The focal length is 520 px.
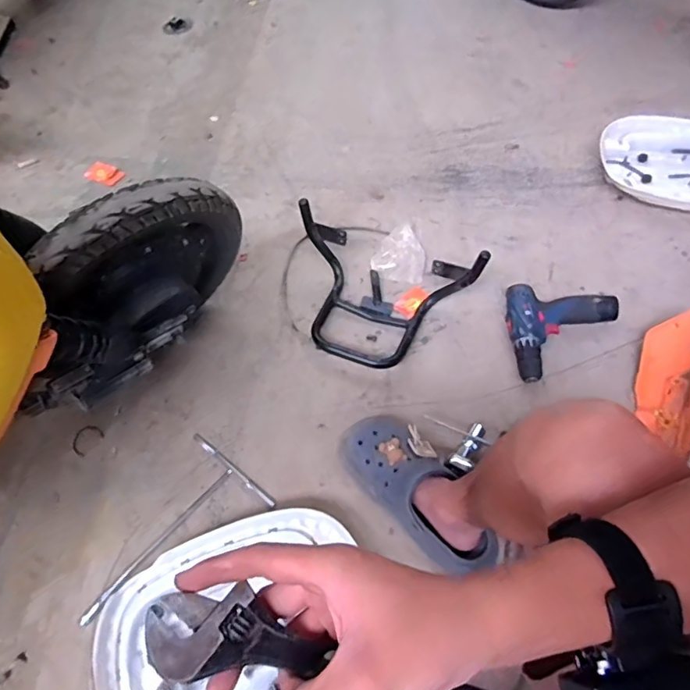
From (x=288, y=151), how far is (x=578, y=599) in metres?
1.151

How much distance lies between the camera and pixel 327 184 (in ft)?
3.791

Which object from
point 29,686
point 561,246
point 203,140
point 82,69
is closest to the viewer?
point 29,686

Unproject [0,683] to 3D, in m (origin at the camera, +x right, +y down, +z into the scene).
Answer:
(-0.436, 0.428, 0.656)

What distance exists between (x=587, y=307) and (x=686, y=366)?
176 mm

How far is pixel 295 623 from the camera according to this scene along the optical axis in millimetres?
288

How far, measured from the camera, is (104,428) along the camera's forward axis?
84.8cm

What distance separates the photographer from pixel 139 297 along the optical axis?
0.719 metres

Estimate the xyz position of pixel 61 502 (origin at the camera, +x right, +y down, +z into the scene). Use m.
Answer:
(-0.432, 0.239, 0.788)

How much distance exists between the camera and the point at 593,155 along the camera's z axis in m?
1.158

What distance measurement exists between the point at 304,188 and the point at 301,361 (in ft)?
1.467

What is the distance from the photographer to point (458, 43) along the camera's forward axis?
1.446m

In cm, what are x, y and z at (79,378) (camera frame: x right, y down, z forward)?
(-35.0, 4.4, 68.1)

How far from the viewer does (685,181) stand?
1.115 metres

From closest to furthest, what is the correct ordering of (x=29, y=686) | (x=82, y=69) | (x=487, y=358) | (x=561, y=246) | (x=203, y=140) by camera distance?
(x=29, y=686)
(x=487, y=358)
(x=561, y=246)
(x=203, y=140)
(x=82, y=69)

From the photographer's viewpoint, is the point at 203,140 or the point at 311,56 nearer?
the point at 203,140

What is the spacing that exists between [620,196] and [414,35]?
30.79 inches

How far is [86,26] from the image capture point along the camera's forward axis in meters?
1.524

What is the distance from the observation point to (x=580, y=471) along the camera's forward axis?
1.112ft

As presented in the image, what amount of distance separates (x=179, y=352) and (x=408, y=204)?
22.34 inches

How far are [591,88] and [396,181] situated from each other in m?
0.635

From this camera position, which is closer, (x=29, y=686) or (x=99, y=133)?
(x=29, y=686)
